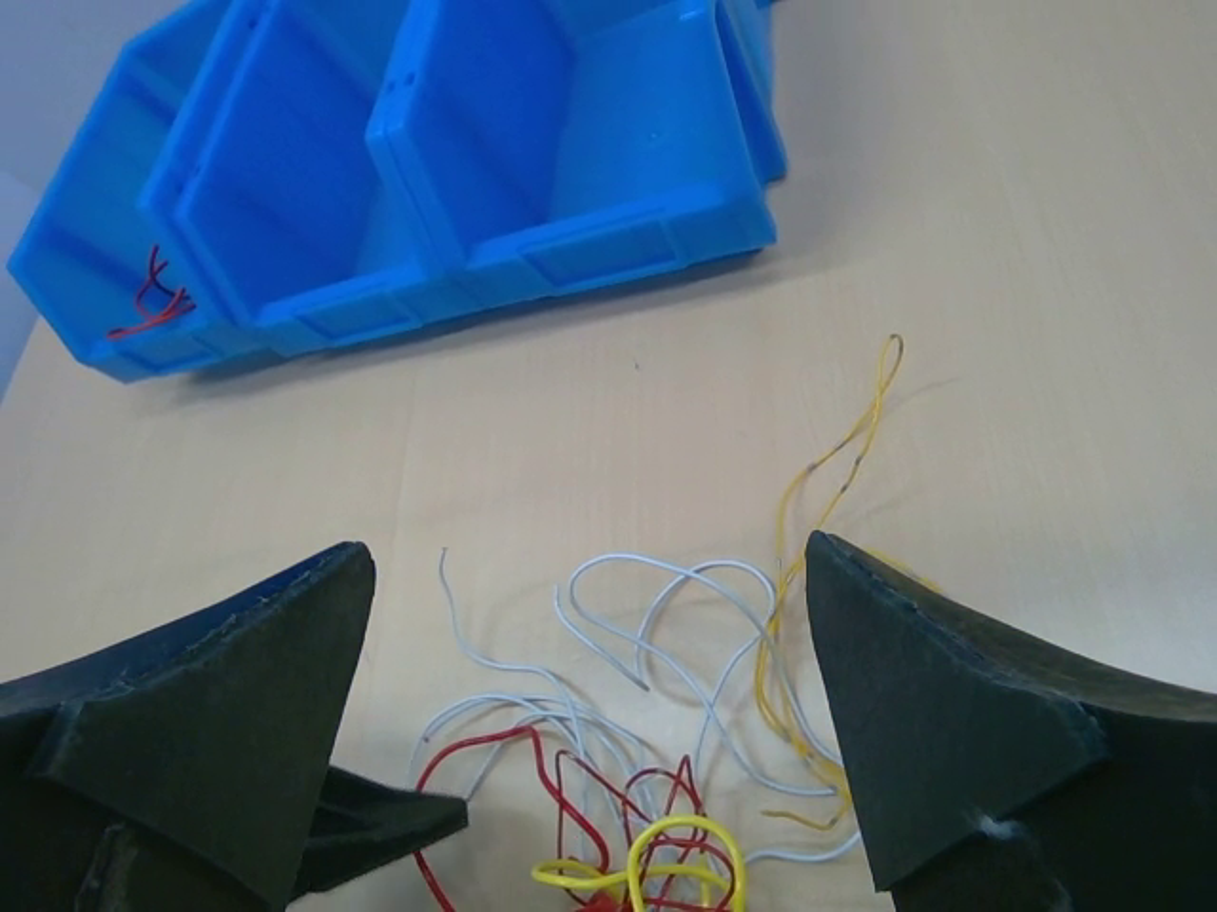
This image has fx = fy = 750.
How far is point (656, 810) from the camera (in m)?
0.268
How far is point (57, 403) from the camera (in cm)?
62.1
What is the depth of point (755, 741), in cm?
26.2
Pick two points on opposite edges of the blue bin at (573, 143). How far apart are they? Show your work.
Physical size ≈ 18.7 cm
Edge pixels: (373, 153), (782, 153)
Size in pixels = 782 - 373 = 409 px
